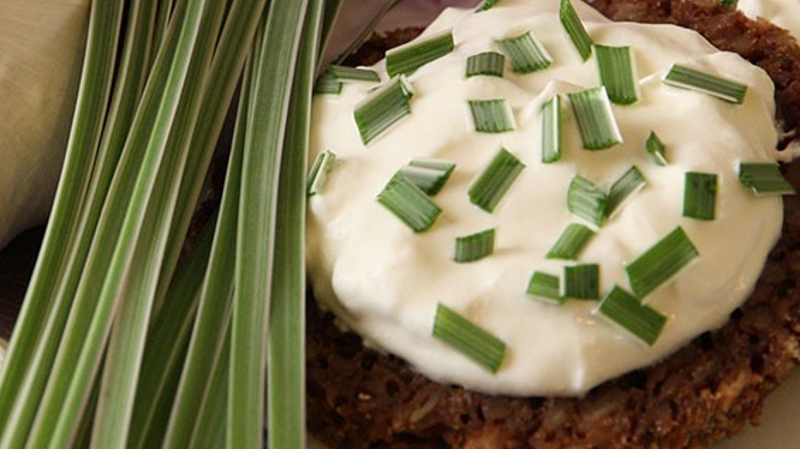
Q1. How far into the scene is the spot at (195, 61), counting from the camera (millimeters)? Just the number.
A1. 348

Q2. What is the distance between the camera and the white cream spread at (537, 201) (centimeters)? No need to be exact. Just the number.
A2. 32

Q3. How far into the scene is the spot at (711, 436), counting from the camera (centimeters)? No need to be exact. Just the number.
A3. 32

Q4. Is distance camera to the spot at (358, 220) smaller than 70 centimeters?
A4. yep

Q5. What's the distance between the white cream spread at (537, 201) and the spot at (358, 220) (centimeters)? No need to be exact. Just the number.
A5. 2

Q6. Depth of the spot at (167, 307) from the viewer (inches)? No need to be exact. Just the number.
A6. 13

